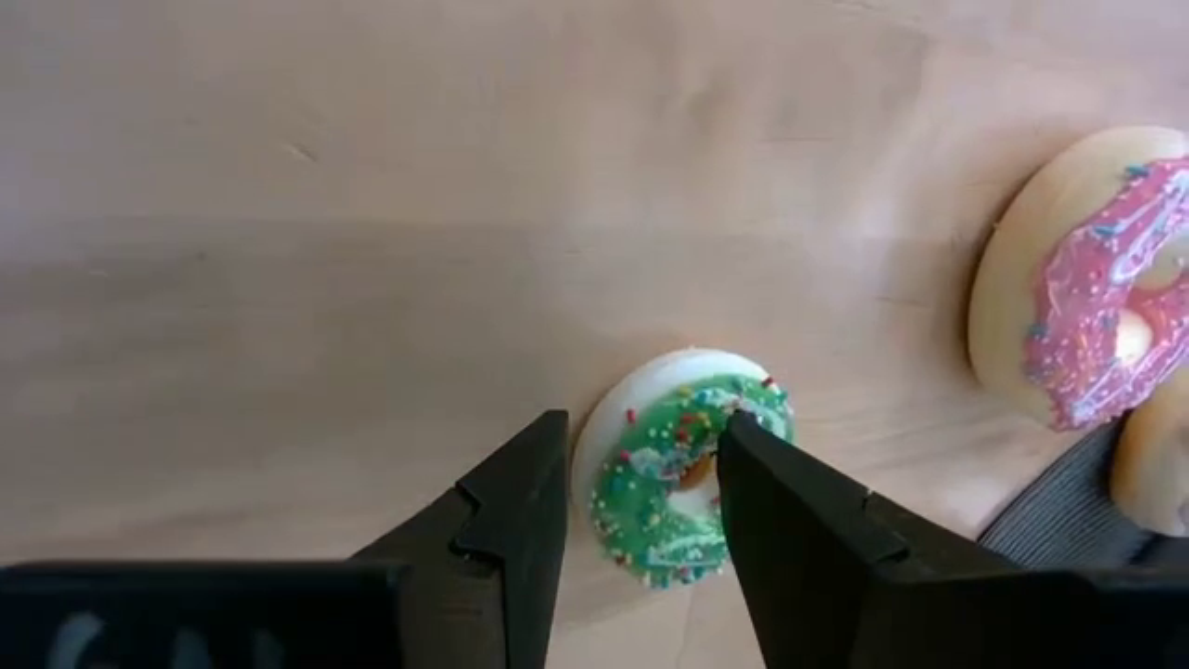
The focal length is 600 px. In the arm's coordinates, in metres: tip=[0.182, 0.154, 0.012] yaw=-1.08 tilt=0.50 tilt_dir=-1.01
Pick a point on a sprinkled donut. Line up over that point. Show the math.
Sprinkled donut: pixel (641, 476)
Where the gripper would land: (645, 438)
Error right in the image ≈ -0.001 m
Error up in the image ≈ -0.008 m
Image right, in the arm's axes = (cos(yaw), sin(yaw)) = (cos(-1.08), sin(-1.08)) = (0.471, -0.882)
Image up, in the arm's axes = (-sin(yaw), cos(yaw)) = (0.882, 0.471)
Move = error right × image right + error up × image up = -0.001 × (0.471, -0.882) + (-0.008) × (0.882, 0.471) = (-0.008, -0.003) m
Goal = tip + move = (0.182, 0.154) + (-0.008, -0.003) = (0.174, 0.151) m
Length of the move = √((-0.008)² + (-0.003)²) = 0.009 m
Lined up to begin with (within 0.02 m)? 0.009 < 0.02, so yes
